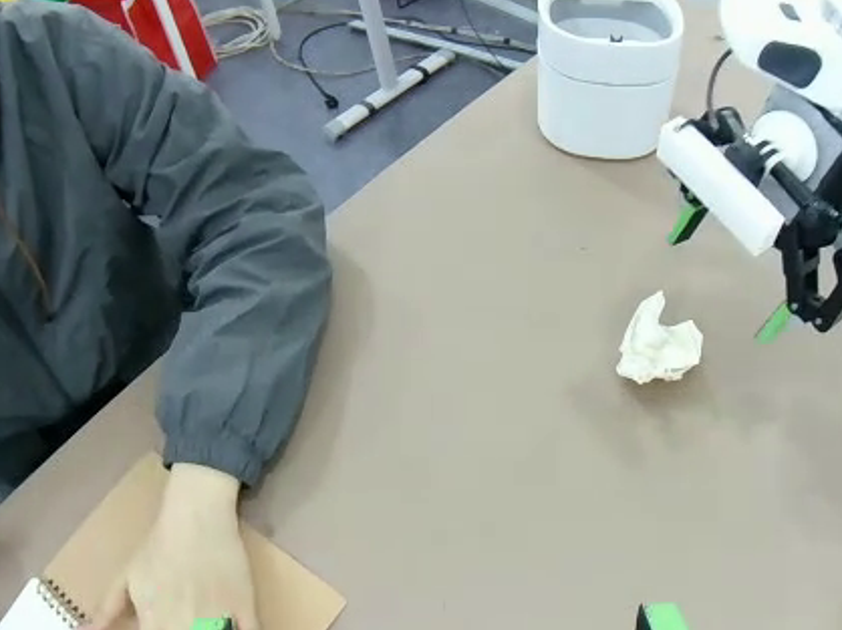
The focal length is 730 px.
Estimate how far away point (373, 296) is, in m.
0.616
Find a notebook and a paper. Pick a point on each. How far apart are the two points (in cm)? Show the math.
Notebook: pixel (278, 616), depth ≈ 49.2 cm
Paper: pixel (659, 341), depth ≈ 53.8 cm
Gap in the image plane ≈ 34.8 cm
Depth gap = 53.8 − 49.2 = 4.6 cm
Distance = √(gap in the image plane² + depth gap²) = √(34.8² + 4.6²) = 35.1 cm
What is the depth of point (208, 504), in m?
0.491
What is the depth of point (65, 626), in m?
0.499
